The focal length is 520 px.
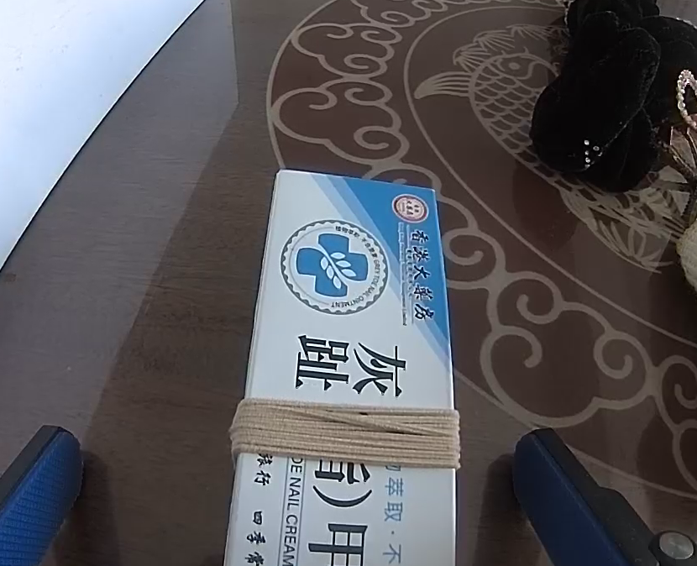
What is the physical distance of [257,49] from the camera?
213mm

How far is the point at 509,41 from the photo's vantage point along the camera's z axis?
239mm

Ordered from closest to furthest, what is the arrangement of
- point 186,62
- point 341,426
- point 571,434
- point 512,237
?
point 341,426 → point 571,434 → point 512,237 → point 186,62

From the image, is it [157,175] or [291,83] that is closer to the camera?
[157,175]

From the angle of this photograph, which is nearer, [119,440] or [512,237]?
[119,440]

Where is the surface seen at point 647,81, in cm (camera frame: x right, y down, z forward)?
(10.8, -7.0, 15.2)

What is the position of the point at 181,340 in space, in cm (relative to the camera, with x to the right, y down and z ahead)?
(-4.3, 1.5, 12.9)

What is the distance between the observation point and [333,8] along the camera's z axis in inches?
9.53

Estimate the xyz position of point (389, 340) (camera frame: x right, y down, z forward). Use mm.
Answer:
(8, 12, 104)

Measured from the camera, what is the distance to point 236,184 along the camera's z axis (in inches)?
6.41

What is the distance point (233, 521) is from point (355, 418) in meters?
0.029

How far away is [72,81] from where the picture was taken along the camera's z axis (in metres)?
0.149

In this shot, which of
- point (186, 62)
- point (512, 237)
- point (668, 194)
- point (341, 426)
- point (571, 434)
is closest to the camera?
point (341, 426)

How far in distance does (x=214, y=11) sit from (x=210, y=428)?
0.710ft

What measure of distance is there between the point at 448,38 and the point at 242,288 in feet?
0.566

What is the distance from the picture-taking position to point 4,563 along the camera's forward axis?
6.4 cm

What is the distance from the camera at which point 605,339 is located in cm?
14.0

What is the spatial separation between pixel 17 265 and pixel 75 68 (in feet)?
0.233

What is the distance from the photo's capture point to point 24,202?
14.0 centimetres

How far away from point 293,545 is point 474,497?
5.1 cm

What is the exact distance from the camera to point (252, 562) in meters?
0.077

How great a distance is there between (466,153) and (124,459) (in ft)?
0.487

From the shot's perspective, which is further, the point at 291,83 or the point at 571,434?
the point at 291,83
